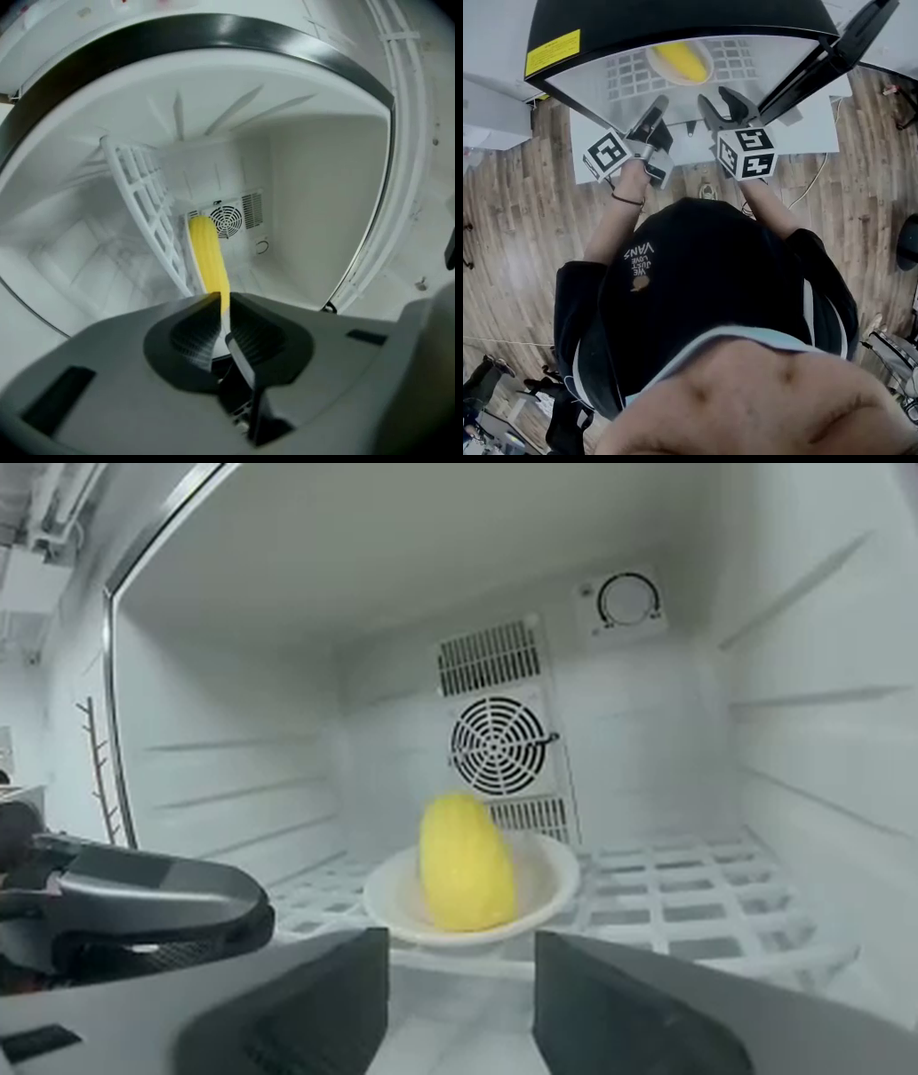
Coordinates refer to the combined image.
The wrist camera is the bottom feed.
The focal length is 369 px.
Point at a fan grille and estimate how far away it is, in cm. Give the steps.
Pixel: (497, 741)
Edge pixels: (453, 723), (541, 768)
Span in pixels = sqrt((541 - 453)^2 + (768 - 723)^2) = 99 px
Actual span ≈ 8.5 cm
Depth = focal length * actual span / span in pixels = 369 * 8.5 / 99 = 31.7 cm
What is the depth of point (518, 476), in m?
0.17
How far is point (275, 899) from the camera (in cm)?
25.6
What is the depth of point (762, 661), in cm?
15.5
